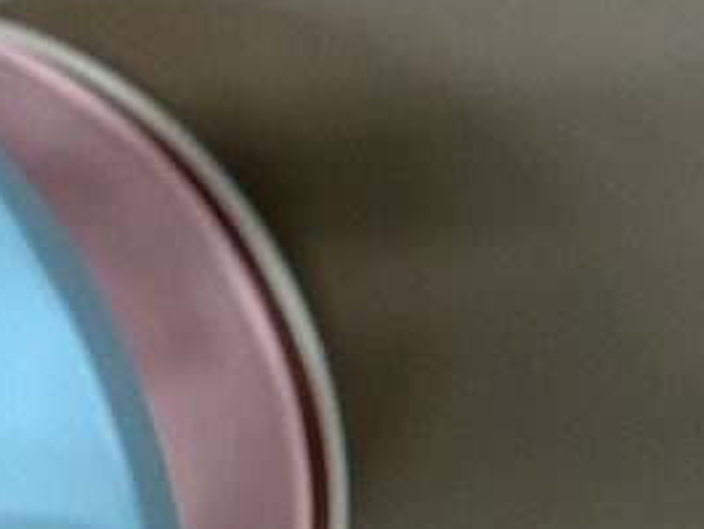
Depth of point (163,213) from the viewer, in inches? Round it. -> 8
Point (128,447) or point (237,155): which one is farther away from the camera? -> point (237,155)
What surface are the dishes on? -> They are on a plain brownish-grey surface.
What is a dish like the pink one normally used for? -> Holding or serving food
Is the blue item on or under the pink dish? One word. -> On
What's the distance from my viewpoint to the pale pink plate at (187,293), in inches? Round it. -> 8
